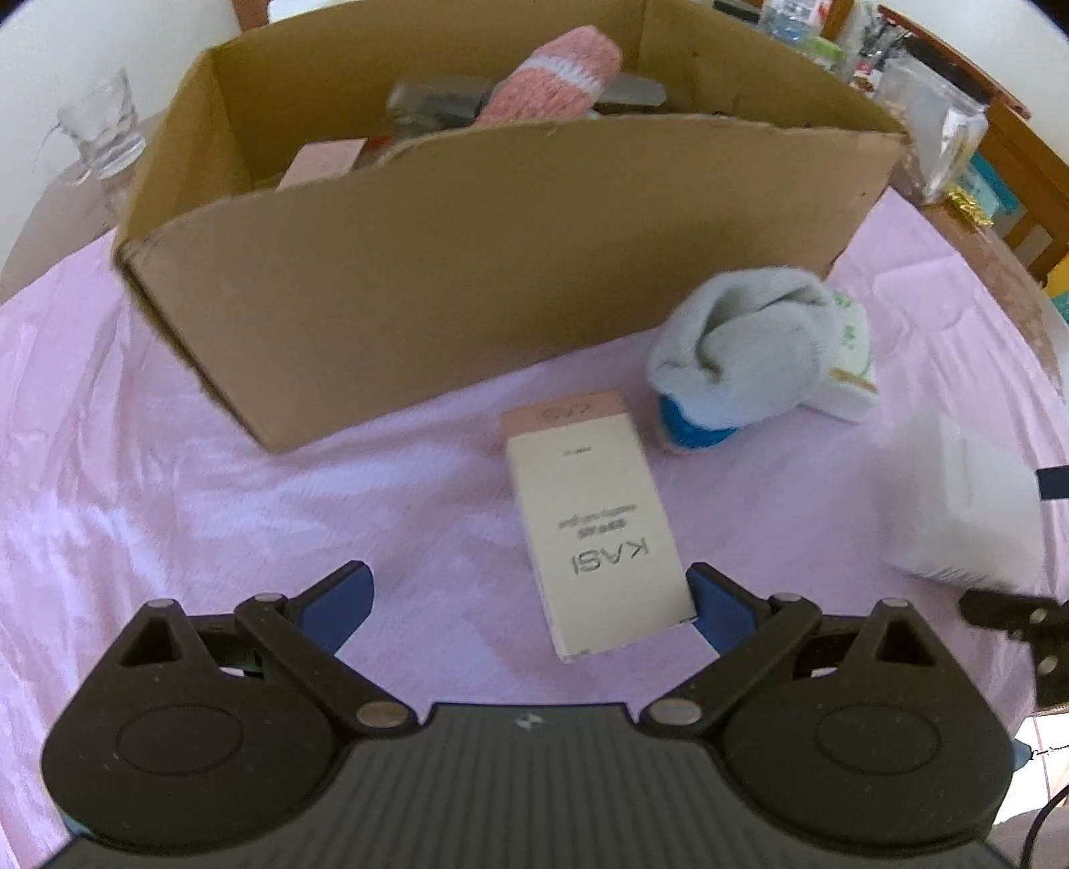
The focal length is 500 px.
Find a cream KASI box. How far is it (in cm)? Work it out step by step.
Location: (595, 529)
Edge pixels: (526, 539), (661, 504)
Size in pixels = sqrt((661 - 526)^2 + (539 - 504)^2) = 139 px
Real size: about 4.1 cm
Depth = focal length * real size / size in pixels = 500 * 4.1 / 139 = 14.7 cm
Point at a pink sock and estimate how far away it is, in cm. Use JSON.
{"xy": [555, 74], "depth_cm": 16.7}
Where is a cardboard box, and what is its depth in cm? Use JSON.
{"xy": [468, 268], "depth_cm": 12.9}
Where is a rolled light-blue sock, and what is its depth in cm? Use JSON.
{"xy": [742, 361], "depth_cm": 13.4}
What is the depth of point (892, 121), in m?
0.143
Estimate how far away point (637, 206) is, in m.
0.128
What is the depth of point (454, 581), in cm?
15.7
